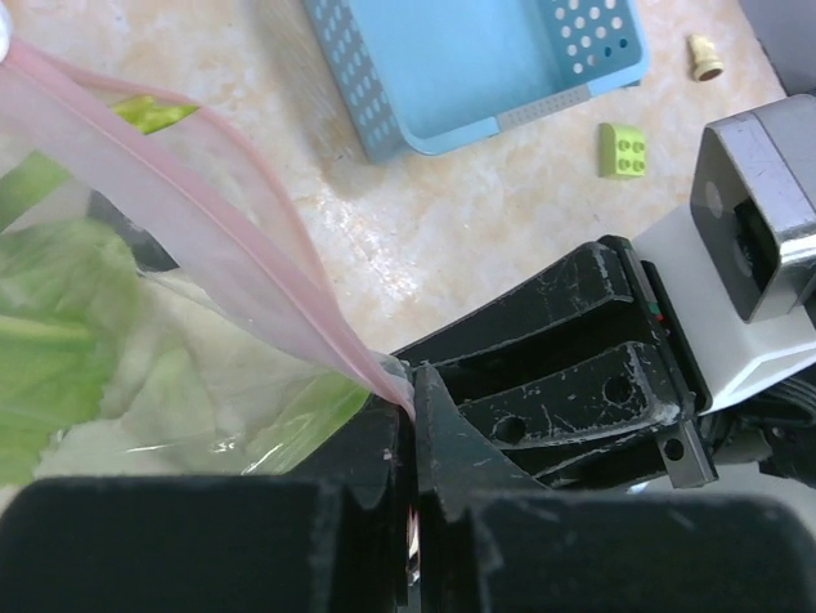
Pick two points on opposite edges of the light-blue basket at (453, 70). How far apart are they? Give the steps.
Real size: about 21.3 cm
Opposite edges: (336, 81), (637, 81)
Apparent size = 637 - 336 = 301 px
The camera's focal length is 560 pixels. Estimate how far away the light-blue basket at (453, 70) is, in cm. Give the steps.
Distance from the camera = focal length * real size / apparent size = 560 * 21.3 / 301 = 39.6 cm
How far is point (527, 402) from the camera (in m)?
0.16
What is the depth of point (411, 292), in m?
0.42
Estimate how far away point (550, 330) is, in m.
0.17
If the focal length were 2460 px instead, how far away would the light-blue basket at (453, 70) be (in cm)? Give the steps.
Distance from the camera = focal length * real size / apparent size = 2460 * 21.3 / 301 = 174.1 cm
